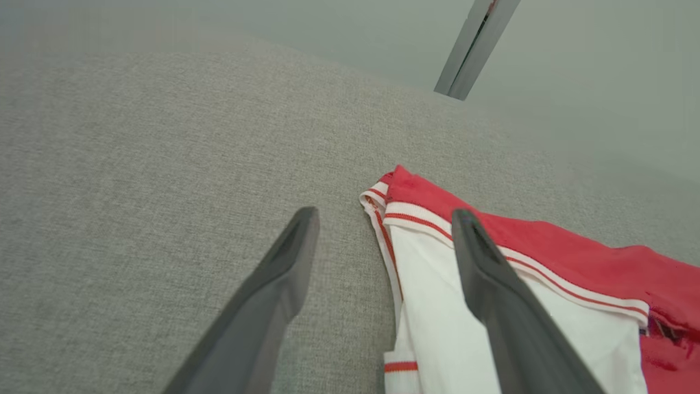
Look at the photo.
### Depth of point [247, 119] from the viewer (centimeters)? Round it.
26 cm

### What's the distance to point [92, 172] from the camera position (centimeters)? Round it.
19 cm

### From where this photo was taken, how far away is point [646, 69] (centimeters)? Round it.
63 cm

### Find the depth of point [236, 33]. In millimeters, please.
372 mm

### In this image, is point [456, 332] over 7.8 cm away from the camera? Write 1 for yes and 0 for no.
1

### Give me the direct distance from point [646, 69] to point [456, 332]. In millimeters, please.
800 mm

